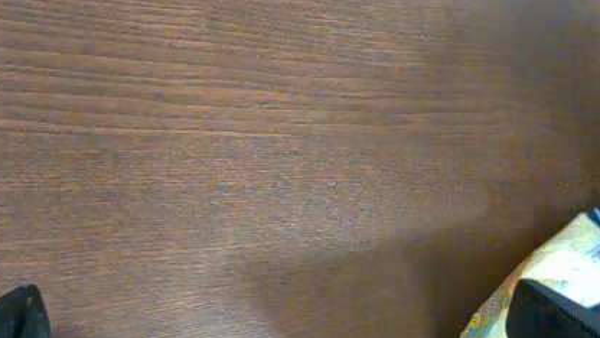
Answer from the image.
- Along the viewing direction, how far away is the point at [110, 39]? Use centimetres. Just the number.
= 20.6
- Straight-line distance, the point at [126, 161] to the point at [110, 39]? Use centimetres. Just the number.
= 5.6
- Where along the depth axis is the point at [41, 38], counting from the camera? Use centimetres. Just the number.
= 19.4
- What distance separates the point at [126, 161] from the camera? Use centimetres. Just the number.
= 20.8
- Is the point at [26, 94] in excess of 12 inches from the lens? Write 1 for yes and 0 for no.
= 0
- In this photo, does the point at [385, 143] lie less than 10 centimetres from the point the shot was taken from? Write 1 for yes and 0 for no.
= 0
